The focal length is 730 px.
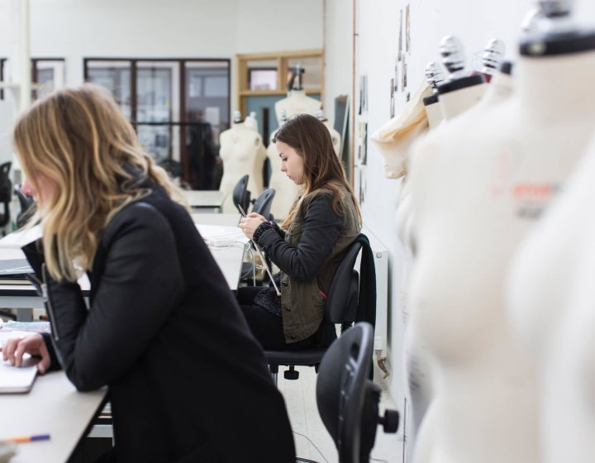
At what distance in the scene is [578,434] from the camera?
2.06 feet

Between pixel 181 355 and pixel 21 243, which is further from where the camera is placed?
pixel 21 243

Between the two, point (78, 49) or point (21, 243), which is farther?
point (78, 49)

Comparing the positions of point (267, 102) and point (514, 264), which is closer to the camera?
point (514, 264)

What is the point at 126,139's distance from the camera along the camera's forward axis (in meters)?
1.42

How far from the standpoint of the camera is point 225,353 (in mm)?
1329

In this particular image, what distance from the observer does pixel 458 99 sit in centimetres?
114

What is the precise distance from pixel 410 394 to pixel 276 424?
0.27 metres

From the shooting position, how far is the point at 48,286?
139 centimetres

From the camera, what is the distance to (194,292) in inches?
51.9

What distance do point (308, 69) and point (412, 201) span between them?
28.1ft

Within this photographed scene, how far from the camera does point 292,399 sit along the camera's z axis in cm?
324

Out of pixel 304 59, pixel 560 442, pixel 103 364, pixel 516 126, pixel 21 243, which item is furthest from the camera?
pixel 304 59

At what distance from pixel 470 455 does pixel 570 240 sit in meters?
0.36

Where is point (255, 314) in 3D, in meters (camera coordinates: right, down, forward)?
(-0.13, 0.27, 2.35)

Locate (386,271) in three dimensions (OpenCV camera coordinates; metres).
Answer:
(0.41, 0.18, 3.37)

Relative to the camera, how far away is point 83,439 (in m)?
1.20

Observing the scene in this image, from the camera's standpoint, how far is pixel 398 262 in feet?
10.1

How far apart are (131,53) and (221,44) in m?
1.19

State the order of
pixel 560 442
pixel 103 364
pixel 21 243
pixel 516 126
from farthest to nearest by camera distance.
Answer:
pixel 21 243
pixel 103 364
pixel 516 126
pixel 560 442

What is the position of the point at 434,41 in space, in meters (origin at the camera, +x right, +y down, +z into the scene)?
(0.46, -0.64, 2.47)

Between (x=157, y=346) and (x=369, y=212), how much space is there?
338cm

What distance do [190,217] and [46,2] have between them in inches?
360
